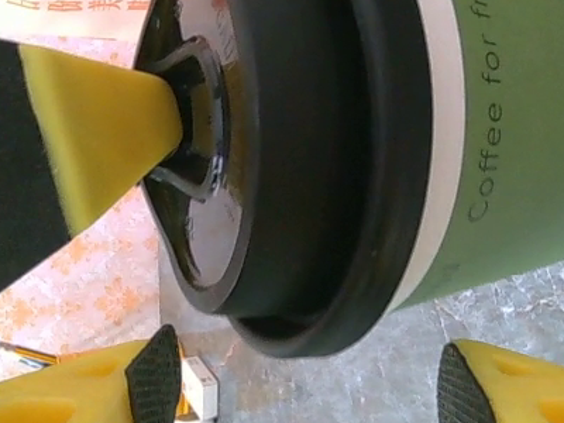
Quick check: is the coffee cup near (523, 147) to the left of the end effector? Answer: no
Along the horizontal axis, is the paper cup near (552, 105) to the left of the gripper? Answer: no
